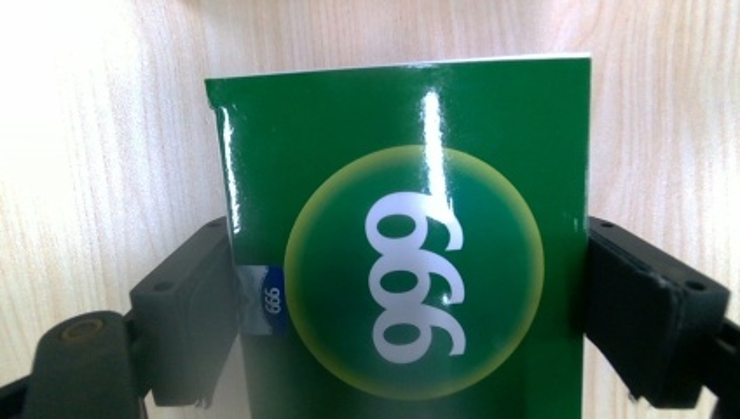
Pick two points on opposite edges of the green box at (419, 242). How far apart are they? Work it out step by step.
Real size: about 7.4 cm
Edge pixels: (235, 249), (585, 236)
Apparent size = sqrt((585 - 235)^2 + (249 - 236)^2) = 350 px
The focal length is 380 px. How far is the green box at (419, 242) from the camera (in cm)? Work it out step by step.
Distance = focal length * real size / apparent size = 380 * 7.4 / 350 = 8.0 cm
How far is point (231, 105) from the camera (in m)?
0.075
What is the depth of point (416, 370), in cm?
8.2
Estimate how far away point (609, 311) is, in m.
0.075
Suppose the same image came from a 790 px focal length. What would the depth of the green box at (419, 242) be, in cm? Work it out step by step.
Distance = focal length * real size / apparent size = 790 * 7.4 / 350 = 16.7 cm
